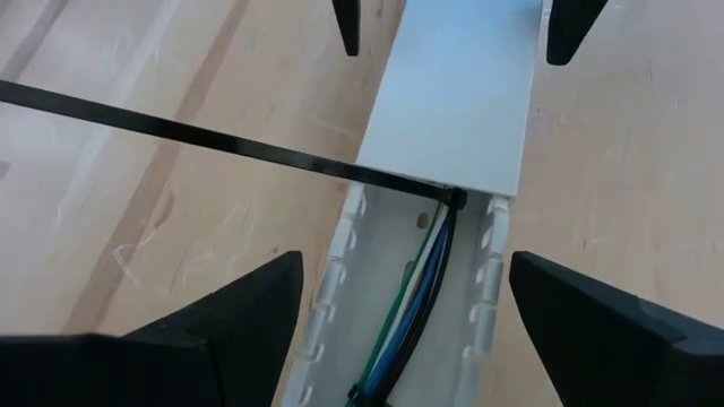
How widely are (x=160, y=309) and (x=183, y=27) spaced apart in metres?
0.17

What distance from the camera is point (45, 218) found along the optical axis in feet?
0.59

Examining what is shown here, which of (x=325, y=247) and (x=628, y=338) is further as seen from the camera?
(x=325, y=247)

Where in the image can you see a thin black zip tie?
[180,133]

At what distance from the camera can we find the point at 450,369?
14.8 cm

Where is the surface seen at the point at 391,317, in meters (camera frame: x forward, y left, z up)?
(0.154, -0.011, -0.046)

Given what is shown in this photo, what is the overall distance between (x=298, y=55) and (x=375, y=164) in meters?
0.12

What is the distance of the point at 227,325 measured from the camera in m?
0.06

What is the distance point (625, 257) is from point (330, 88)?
165 millimetres

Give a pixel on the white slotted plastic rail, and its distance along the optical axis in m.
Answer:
[390,305], 0.158 m

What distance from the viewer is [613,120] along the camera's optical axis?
7.29 inches

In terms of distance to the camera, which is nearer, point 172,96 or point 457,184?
point 457,184

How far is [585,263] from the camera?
0.16 meters

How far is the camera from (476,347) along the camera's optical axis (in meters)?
0.12

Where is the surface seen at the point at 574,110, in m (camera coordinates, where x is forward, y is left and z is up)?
(0.188, -0.108, 0.050)

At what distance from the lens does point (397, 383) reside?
0.15 metres

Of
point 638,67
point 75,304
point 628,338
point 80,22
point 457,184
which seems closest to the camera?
point 628,338

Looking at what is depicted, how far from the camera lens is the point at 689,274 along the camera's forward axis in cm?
15.7

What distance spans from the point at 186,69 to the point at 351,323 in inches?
6.76
